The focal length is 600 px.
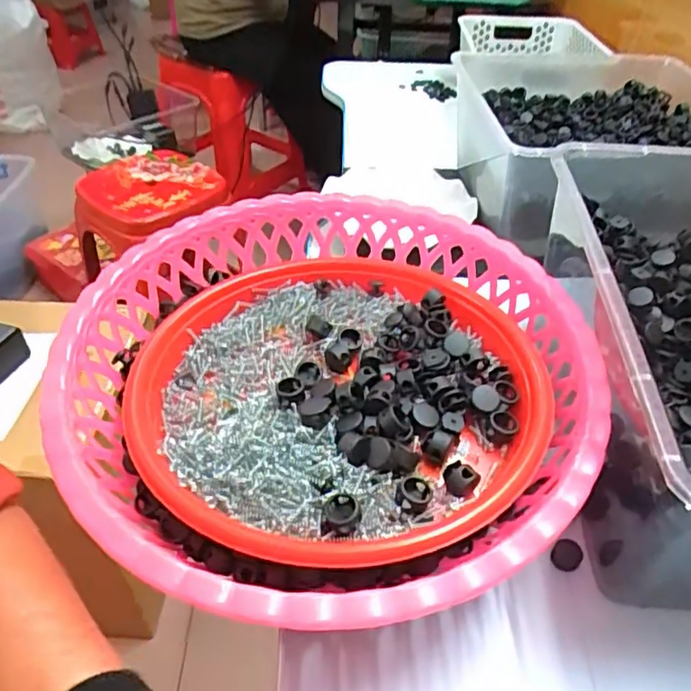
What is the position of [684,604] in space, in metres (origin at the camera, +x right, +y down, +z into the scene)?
(0.189, 0.144, 0.332)

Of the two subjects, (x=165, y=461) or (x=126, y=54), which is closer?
(x=165, y=461)

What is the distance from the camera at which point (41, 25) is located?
1993 mm

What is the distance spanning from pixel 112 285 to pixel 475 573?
27.2cm

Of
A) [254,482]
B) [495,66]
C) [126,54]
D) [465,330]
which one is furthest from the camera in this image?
[126,54]

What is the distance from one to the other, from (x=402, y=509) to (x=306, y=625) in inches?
3.23

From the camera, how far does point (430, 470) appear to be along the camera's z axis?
32.2 centimetres

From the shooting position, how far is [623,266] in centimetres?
43.6

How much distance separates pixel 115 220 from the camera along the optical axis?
112.9 centimetres

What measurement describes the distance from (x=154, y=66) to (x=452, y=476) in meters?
1.614

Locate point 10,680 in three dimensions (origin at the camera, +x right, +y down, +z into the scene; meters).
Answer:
(-0.122, 0.122, 0.218)

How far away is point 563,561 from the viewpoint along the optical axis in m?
0.363

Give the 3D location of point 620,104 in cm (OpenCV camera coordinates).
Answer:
(36.0, -31.6, 78.2)

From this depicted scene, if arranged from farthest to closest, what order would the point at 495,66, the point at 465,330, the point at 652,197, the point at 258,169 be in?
the point at 258,169, the point at 495,66, the point at 652,197, the point at 465,330

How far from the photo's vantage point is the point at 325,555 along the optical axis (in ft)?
0.865

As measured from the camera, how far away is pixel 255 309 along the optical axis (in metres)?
0.423

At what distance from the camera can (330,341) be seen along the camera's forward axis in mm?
395

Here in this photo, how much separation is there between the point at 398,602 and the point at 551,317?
21.6 cm

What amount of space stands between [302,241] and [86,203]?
0.852 metres

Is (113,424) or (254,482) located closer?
(254,482)

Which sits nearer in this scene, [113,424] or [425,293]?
[113,424]

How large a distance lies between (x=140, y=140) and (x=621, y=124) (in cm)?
109.9

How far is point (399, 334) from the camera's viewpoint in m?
0.397
